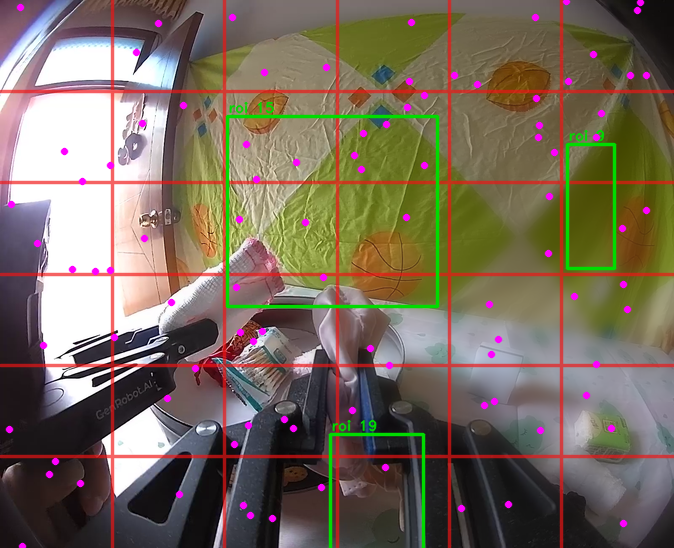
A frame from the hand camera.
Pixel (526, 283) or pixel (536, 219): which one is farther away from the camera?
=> Pixel (526, 283).
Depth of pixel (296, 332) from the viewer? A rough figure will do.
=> 38 centimeters.
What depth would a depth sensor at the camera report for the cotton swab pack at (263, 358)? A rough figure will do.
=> 26 centimeters.
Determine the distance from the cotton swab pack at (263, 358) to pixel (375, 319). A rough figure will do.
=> 17 centimeters.
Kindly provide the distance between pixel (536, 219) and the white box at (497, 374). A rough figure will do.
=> 30 centimeters.
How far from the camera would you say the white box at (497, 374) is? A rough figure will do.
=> 22 centimeters.
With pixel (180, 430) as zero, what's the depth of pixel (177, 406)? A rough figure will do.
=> 8 centimeters.
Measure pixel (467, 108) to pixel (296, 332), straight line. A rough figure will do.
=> 48 centimeters.
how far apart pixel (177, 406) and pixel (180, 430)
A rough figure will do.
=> 11 centimeters.
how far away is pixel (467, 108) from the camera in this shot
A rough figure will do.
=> 33 centimeters.
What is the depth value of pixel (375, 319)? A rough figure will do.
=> 13 centimeters.
